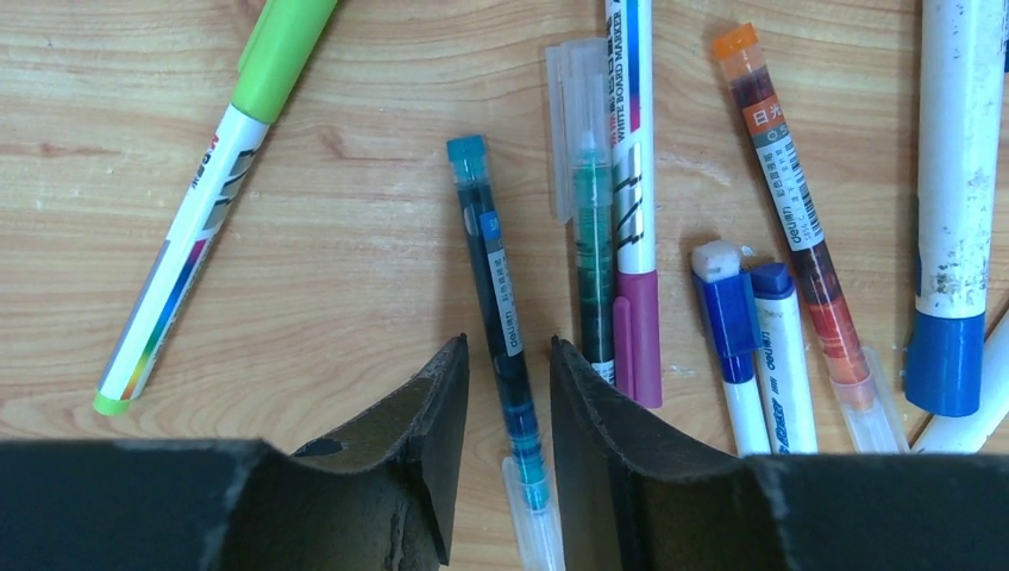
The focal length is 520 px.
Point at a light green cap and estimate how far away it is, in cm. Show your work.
Position in the image: (271, 77)
Edges: (250, 36), (304, 64)
Apparent size = √((304 - 250)² + (64 - 36)²) = 61 px
True size ≈ 1.3 cm
Distance from the camera = focal length · true size / apparent size = 520 · 1.3 / 61 = 11.1 cm
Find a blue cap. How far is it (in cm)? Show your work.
Position in the image: (724, 296)
Edges: (705, 331), (756, 319)
Apparent size = √((756 - 705)² + (331 - 319)²) = 52 px
True size ≈ 1.3 cm
Distance from the camera = focal length · true size / apparent size = 520 · 1.3 / 52 = 13.0 cm
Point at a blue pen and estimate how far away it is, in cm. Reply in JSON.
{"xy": [468, 155], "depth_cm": 12.8}
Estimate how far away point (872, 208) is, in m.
0.14
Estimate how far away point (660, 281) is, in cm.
14.6
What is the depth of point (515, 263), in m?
0.14
